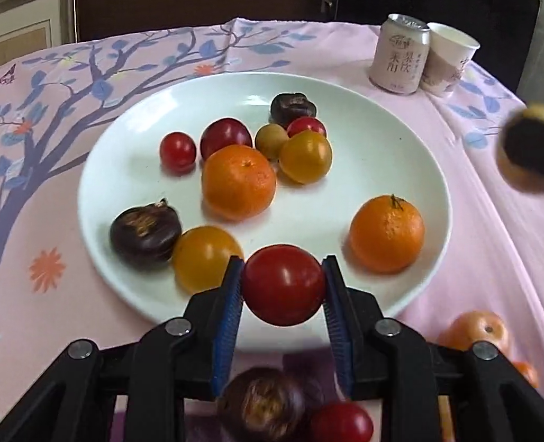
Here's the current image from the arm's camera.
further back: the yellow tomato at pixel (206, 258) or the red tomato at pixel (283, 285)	yellow tomato
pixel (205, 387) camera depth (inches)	2.7
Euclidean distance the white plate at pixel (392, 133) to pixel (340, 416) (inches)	8.7
